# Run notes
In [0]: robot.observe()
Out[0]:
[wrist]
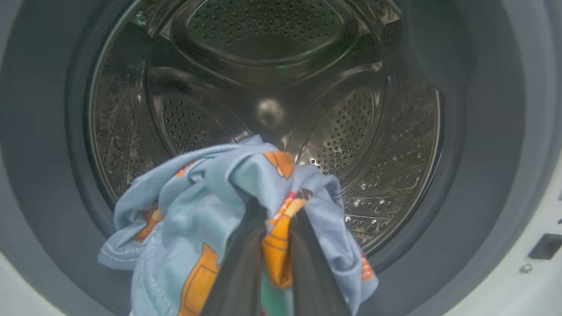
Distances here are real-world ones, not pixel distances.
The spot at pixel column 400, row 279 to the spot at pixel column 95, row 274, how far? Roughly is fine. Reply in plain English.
A straight line from the spot at pixel column 400, row 279 to the spot at pixel column 95, row 274 would be 251 mm long.

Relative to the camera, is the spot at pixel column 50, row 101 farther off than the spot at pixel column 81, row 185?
no

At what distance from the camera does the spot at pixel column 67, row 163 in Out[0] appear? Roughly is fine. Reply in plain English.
The camera sees the spot at pixel column 67, row 163 in Out[0] at a depth of 162 mm.

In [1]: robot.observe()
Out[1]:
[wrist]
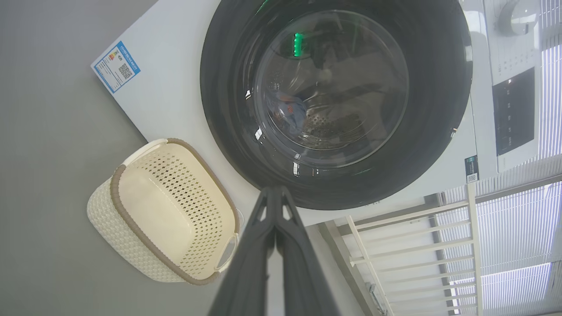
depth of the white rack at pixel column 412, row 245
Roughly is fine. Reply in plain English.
The white rack at pixel column 412, row 245 has a depth from the camera of 1821 mm.

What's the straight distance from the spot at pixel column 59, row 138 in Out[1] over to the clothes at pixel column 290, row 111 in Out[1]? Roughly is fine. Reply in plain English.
The distance of the spot at pixel column 59, row 138 in Out[1] from the clothes at pixel column 290, row 111 in Out[1] is about 460 mm.

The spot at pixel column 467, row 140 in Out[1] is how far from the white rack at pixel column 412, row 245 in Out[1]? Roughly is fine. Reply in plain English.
distance from the white rack at pixel column 412, row 245 in Out[1] to the spot at pixel column 467, row 140 in Out[1] is roughly 1748 mm

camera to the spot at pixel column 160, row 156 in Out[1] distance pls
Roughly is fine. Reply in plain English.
The distance from the camera to the spot at pixel column 160, row 156 in Out[1] is 503 mm.

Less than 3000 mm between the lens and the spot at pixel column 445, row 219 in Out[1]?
yes

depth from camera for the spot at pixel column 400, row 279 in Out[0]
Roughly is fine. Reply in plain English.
The distance from the camera to the spot at pixel column 400, row 279 in Out[0] comes out to 176 mm.

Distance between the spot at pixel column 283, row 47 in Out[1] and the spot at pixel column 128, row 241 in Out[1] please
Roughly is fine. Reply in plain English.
Measured point to point, the spot at pixel column 283, row 47 in Out[1] and the spot at pixel column 128, row 241 in Out[1] are 450 mm apart.

